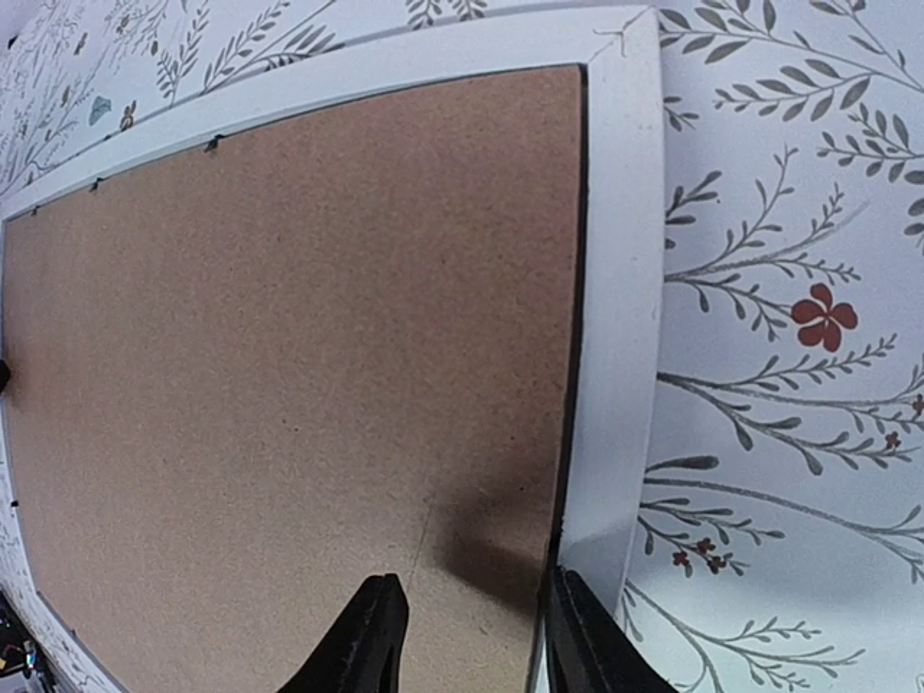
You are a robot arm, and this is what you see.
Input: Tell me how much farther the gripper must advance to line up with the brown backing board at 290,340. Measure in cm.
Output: The brown backing board at 290,340 is 5.4 cm ahead.
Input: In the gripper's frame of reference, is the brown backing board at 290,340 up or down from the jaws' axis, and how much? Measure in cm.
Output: It's 3.4 cm up in the gripper's frame.
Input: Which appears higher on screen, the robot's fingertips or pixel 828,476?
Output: In the 2D image, pixel 828,476 appears higher than the robot's fingertips.
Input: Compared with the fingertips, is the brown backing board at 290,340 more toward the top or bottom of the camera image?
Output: The brown backing board at 290,340 is nearer the top of the camera image than the fingertips.
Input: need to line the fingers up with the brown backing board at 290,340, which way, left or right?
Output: My answer: left.
